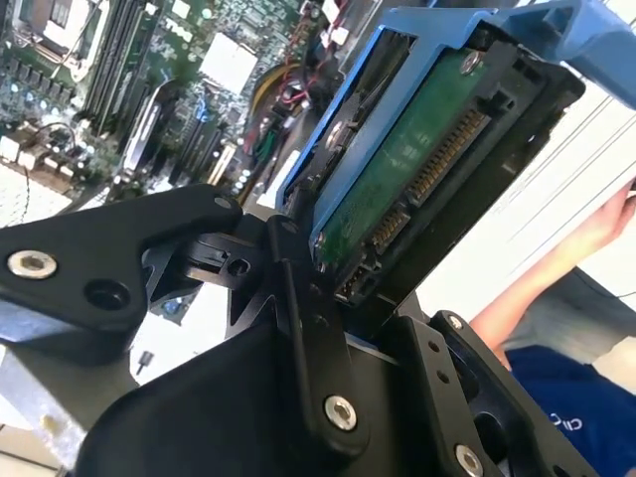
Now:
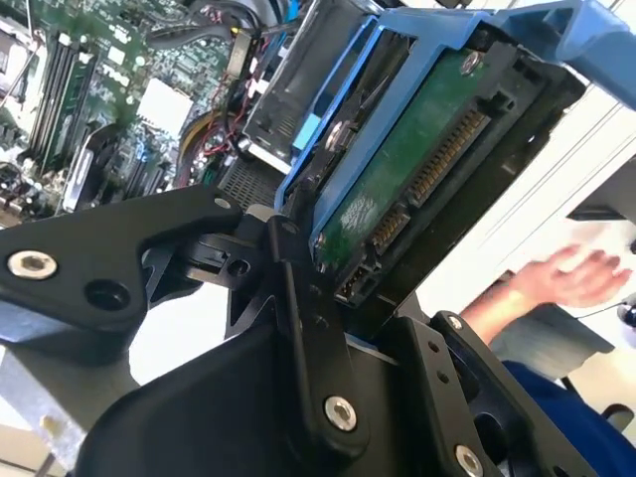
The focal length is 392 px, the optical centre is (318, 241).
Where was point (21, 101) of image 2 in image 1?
[79, 58]
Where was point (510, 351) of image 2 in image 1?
[538, 334]
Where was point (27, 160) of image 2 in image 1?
[83, 120]
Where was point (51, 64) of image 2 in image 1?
[113, 17]
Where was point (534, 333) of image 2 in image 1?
[561, 316]
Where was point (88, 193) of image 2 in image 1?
[144, 156]
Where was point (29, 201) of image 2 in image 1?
[80, 165]
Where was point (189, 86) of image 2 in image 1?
[254, 42]
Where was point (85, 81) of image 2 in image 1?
[148, 36]
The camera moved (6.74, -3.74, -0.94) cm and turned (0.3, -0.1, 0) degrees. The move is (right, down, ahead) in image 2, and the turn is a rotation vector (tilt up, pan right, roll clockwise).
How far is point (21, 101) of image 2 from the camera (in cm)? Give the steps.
In image 1: (79, 58)
Lens distortion: small
Without the rotation = (79, 58) rotated by (-0.3, 0.1, 0) degrees = (81, 61)
Shift in x = 81 − 21 = 60 px
Pixels from centre = 81 − 318 = -237 px
Depth = (focal length × move right − pixels from centre × move ahead) ÷ shift = (392 × 6.74 − (-237) × (-0.94)) ÷ 60 = (2642.08 − 222.78) ÷ 60 = 2419.3 ÷ 60 = 40.3 cm
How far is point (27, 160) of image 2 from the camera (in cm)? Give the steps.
In image 1: (83, 120)
Lens distortion: small
Without the rotation = (83, 120) rotated by (-0.3, 0.1, 0) degrees = (84, 122)
Shift in x = 84 − 27 = 57 px
Pixels from centre = 84 − 318 = -234 px
Depth = (focal length × move right − pixels from centre × move ahead) ÷ shift = (392 × 6.74 − (-234) × (-0.94)) ÷ 57 = (2642.08 − 219.96) ÷ 57 = 2422.12 ÷ 57 = 42.5 cm
